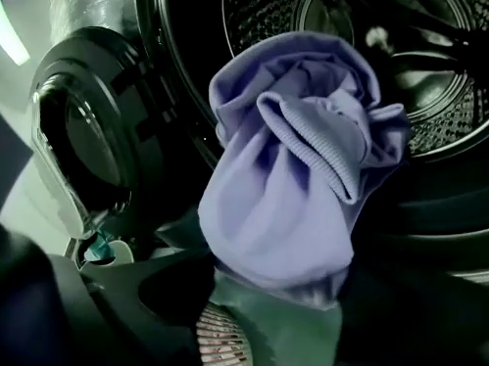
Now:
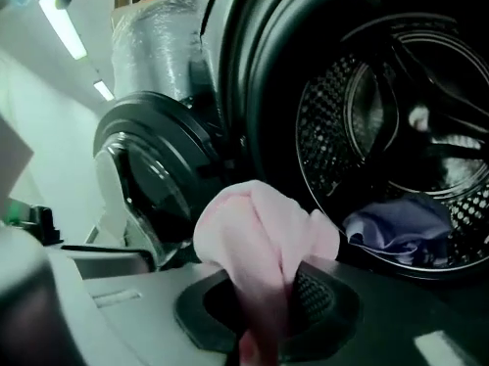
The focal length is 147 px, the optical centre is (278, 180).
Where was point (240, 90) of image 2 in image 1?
out of view
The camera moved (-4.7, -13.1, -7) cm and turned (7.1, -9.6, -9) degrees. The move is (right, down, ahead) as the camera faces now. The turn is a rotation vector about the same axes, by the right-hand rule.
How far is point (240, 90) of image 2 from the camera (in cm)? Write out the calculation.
In image 1: out of view, so can't triangulate
Estimated depth ≈ 17.0 cm
